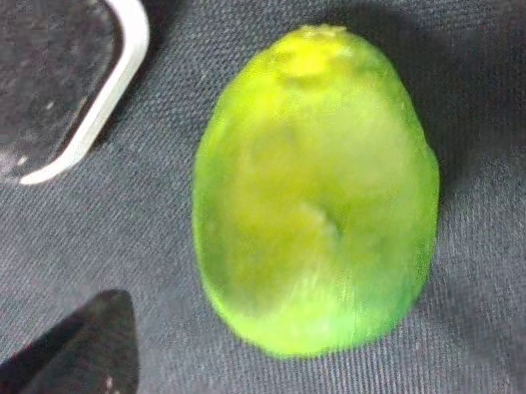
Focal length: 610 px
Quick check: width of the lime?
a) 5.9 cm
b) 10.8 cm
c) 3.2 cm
a)
